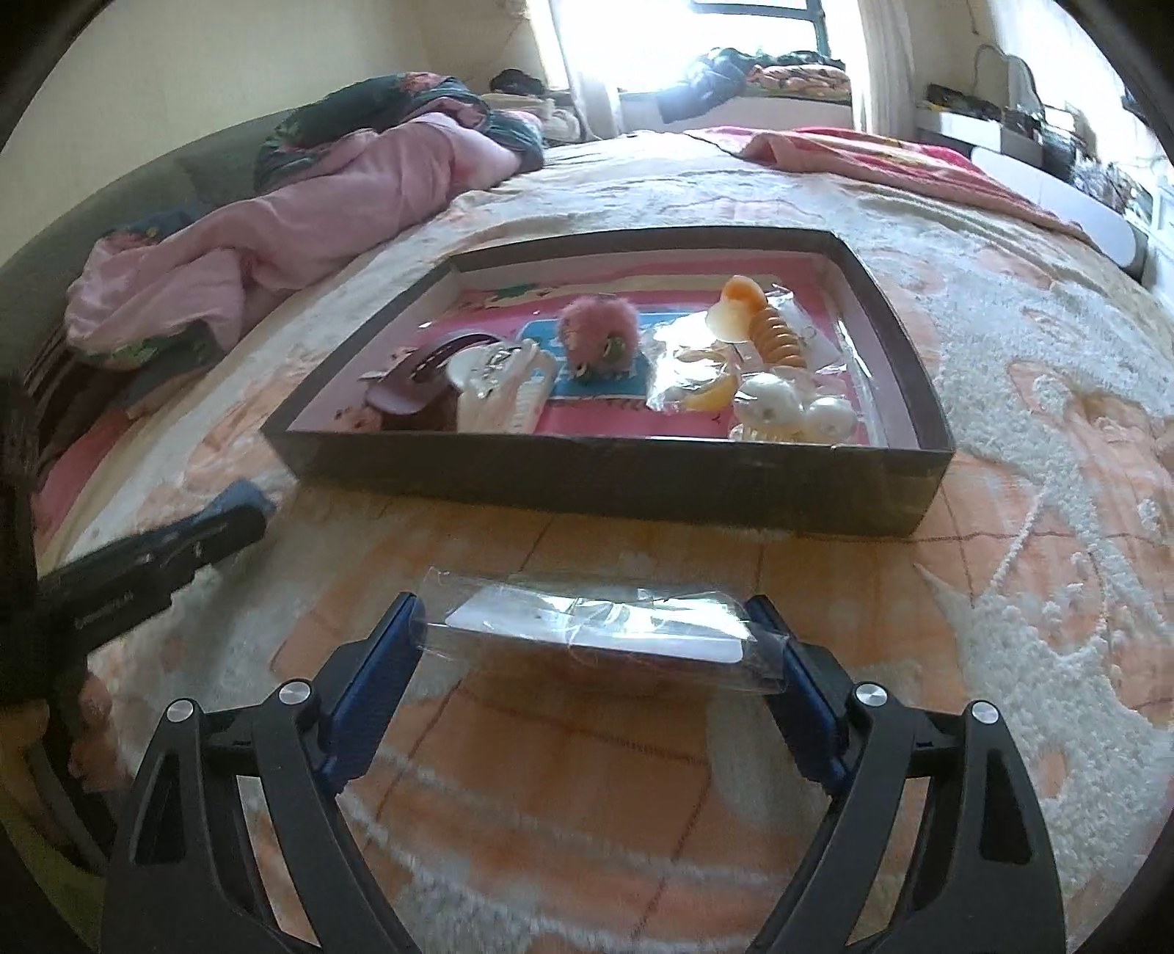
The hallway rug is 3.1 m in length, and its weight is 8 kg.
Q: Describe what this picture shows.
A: A gripper holds a clear plastic-wrapped item above a patterned bedspread, in front of a shallow open box of hair accessories and other small items, with a bright window in the background.
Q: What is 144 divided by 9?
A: 16
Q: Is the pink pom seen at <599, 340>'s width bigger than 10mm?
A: Yes.
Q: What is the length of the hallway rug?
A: 3.1 m
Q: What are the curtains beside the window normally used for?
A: blocking light and giving privacy
